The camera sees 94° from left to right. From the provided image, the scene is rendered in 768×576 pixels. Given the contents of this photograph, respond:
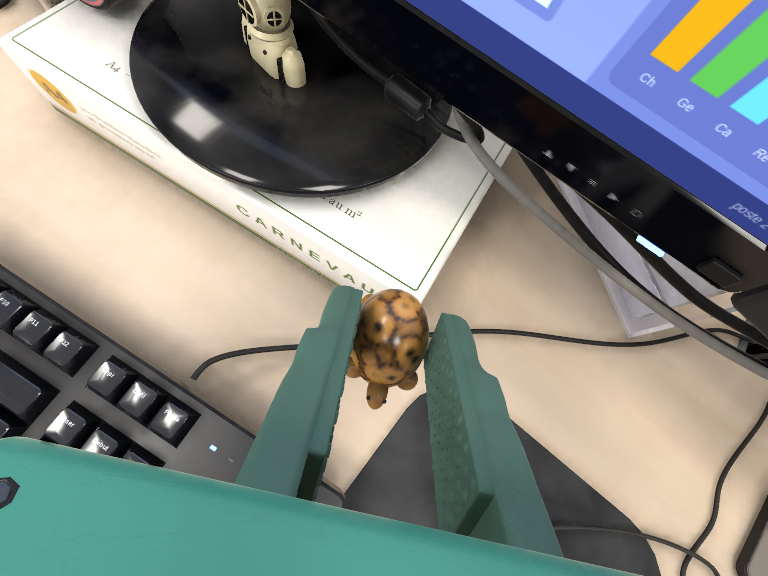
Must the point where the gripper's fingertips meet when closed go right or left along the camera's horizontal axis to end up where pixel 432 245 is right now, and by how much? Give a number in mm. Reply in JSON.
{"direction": "right", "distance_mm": 25}

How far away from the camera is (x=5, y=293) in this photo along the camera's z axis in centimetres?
18.2

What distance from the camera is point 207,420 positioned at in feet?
0.605

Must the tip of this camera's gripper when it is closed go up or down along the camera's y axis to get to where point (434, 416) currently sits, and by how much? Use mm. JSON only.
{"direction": "down", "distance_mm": 30}

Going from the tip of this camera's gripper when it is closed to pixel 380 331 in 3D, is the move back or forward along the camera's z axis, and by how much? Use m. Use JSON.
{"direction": "back", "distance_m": 0.024}

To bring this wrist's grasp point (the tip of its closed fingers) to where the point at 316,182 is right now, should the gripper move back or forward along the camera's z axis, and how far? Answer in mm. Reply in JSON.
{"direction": "forward", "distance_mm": 56}

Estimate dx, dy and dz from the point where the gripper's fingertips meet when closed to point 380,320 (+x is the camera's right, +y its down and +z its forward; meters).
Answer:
(-0.006, 0.003, -0.023)

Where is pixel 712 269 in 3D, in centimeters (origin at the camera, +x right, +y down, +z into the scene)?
(12.4, -0.7, 13.5)

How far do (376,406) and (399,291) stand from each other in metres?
0.043

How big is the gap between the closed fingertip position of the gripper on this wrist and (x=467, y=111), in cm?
8.7

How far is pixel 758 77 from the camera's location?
3.70 inches

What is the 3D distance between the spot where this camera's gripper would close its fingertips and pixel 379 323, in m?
0.025

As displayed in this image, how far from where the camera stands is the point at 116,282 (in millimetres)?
230

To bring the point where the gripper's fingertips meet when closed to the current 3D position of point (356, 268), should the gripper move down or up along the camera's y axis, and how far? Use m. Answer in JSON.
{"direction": "up", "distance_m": 0.020}

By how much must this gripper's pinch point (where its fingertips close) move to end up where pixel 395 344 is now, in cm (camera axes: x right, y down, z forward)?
(-0.1, 1.1, -2.5)

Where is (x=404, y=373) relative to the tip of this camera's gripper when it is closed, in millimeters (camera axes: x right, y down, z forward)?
(3, 22, -19)

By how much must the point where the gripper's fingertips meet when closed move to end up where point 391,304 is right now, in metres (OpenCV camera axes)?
(-0.002, -0.003, -0.020)

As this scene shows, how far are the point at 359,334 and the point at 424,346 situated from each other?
24 mm

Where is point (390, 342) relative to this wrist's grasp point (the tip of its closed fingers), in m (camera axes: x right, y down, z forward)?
(-0.002, 0.010, -0.025)

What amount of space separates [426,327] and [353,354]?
2.9 centimetres
